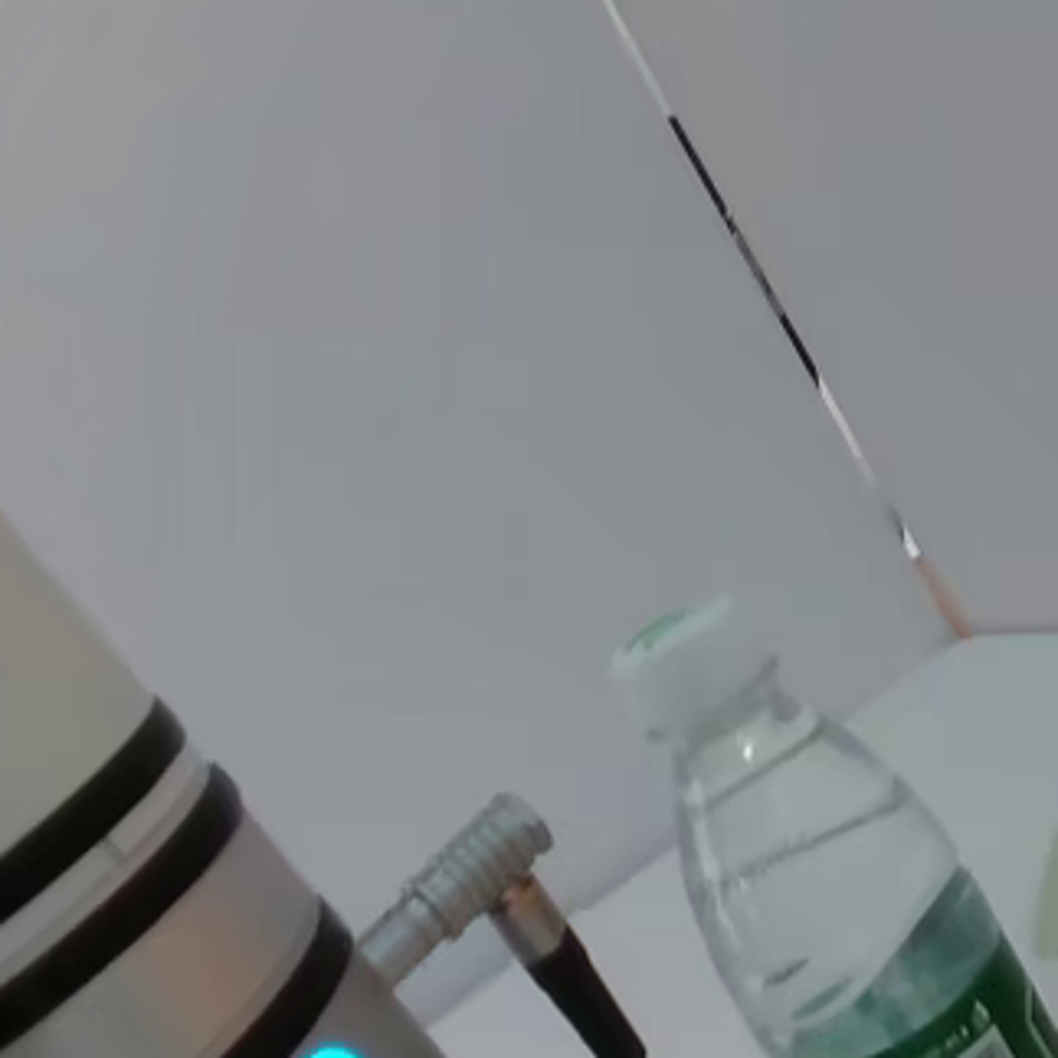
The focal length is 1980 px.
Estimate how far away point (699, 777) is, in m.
0.430
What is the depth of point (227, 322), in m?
0.850
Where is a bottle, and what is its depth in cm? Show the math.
Position in the image: (879, 984)
Opposite edges: (751, 1030), (981, 898)
Span in pixels = √((981 - 751)² + (1030 - 898)²) = 265 px
Physical span ≈ 5.8 cm
Distance = focal length · physical span / span in pixels = 1980 · 5.8 / 265 = 43.3 cm
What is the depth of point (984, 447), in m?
0.875
